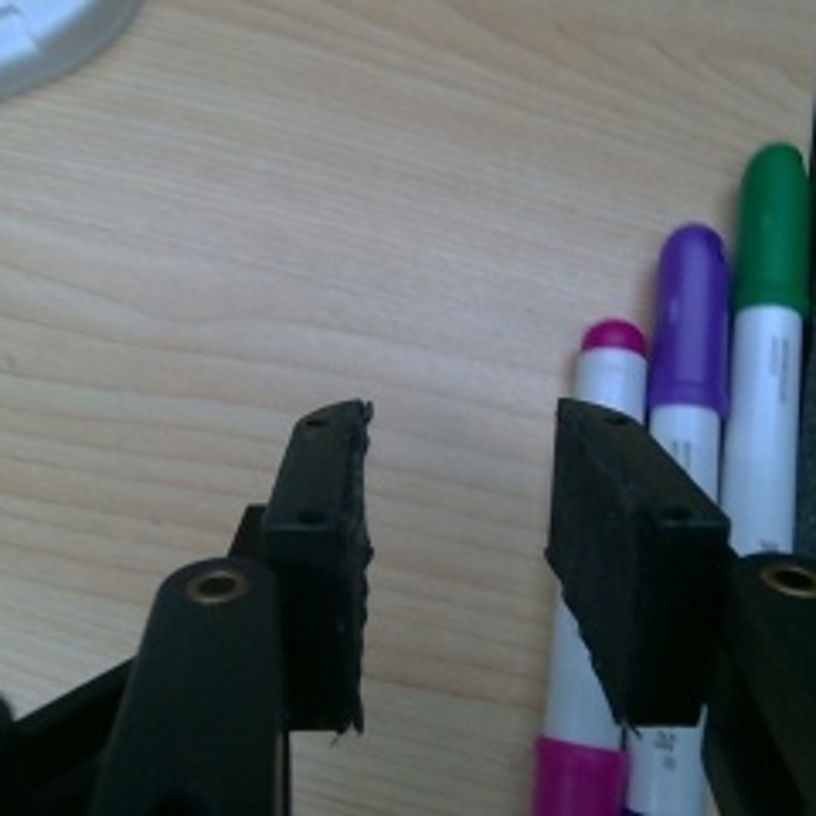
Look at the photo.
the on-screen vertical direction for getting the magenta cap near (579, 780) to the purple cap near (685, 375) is up
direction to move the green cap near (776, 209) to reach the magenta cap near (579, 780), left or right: left
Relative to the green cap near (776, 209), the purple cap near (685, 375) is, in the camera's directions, 0.028 m left, 0.040 m down and 0.014 m back.
